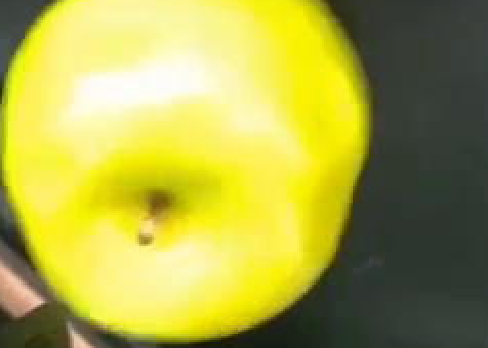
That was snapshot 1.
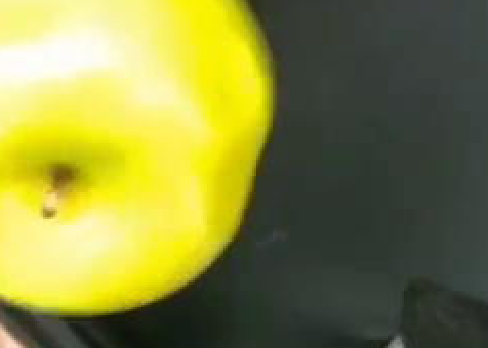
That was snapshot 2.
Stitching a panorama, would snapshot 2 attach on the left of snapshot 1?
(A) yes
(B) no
B

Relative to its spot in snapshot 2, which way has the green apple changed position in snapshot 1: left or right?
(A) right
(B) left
A

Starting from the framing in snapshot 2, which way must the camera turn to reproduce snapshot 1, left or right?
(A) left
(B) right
A

